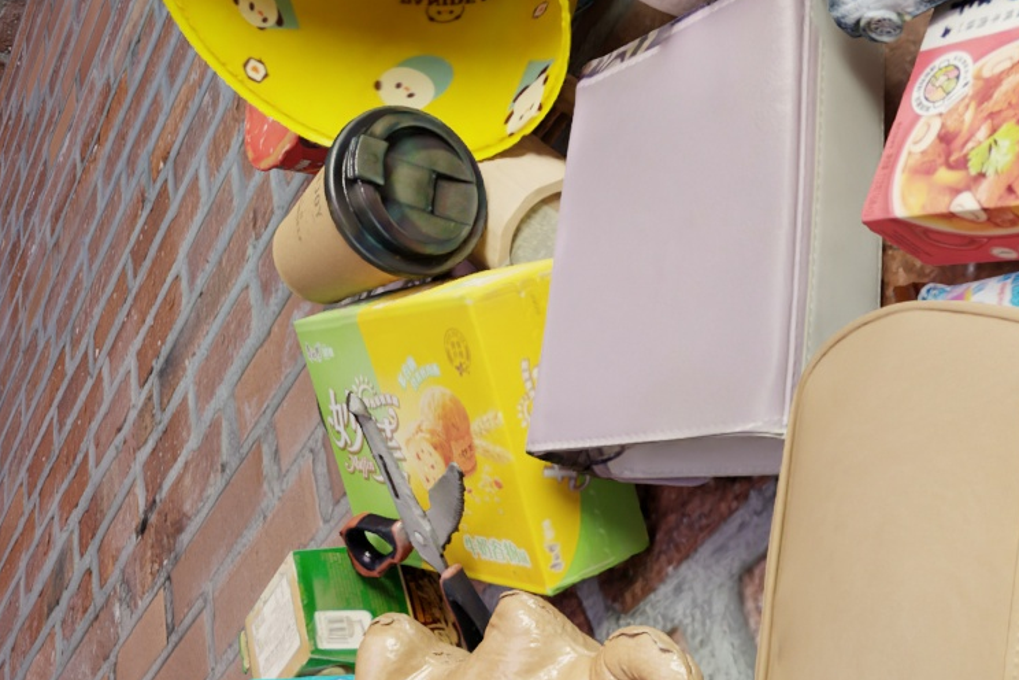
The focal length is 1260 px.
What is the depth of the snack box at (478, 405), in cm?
69.7
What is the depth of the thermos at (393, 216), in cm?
69.7
